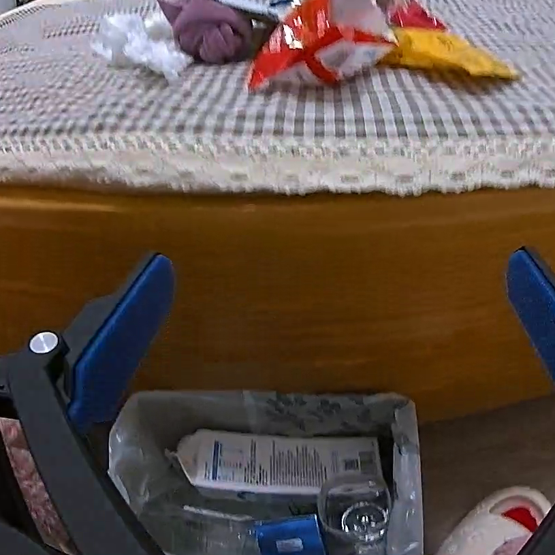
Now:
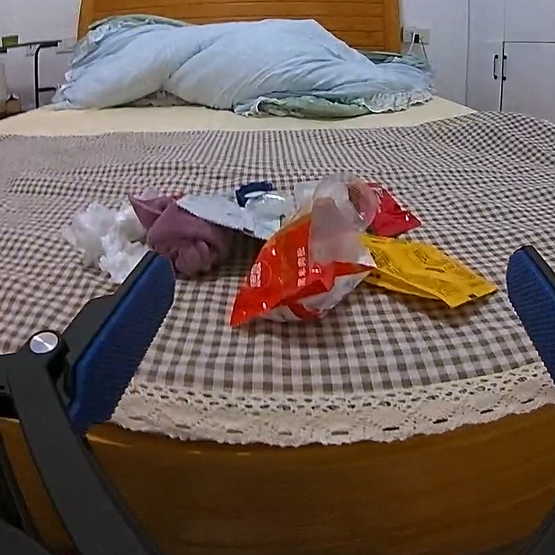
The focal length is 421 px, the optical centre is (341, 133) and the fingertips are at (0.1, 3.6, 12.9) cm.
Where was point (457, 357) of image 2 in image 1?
[476, 119]
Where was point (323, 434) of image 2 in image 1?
[332, 180]
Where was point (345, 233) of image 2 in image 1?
[367, 9]
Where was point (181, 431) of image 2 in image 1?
[184, 179]
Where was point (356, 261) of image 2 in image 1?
[378, 35]
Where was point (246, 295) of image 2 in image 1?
[266, 60]
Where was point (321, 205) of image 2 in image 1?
out of view
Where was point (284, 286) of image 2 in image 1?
[304, 46]
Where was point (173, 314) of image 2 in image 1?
[192, 88]
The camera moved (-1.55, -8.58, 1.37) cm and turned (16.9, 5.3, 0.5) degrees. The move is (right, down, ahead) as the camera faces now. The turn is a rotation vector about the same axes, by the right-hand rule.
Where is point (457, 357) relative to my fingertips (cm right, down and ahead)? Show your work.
Same point in image 1: (476, 119)
Lens distortion: too large to triangulate
Depth by eye ≈ 25.5 cm
Right of the camera ≈ 8.1 cm
Down from the camera ≈ 15.6 cm
From the fingertips = (right, down, depth) − fingertips = (8.1, 15.6, 25.5) − (0.1, 3.6, 12.9) = (8.0, 12.0, 12.6) cm
Between the fingers? no
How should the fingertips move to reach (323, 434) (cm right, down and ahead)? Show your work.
Same point in image 1: (332, 180)
Lens distortion: too large to triangulate
Depth by eye ≈ 20.4 cm
Right of the camera ≈ -1.1 cm
Down from the camera ≈ 18.0 cm
From the fingertips = (right, down, depth) − fingertips = (-1.1, 18.0, 20.4) − (0.1, 3.6, 12.9) = (-1.2, 14.4, 7.5) cm
Between the fingers? no
